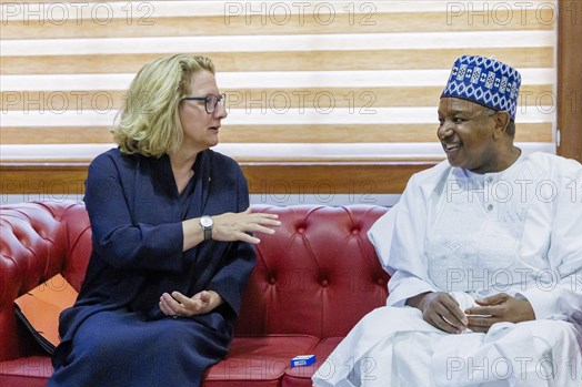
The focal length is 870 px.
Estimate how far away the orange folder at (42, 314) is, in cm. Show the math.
Edge pixels: (14, 300), (54, 351)
Actual span ≈ 23.1 cm
Span in pixels = √((54 - 14)² + (351 - 300)²) = 65 px
Depth = focal length × actual span / span in pixels = 870 × 23.1 / 65 = 309.2 cm
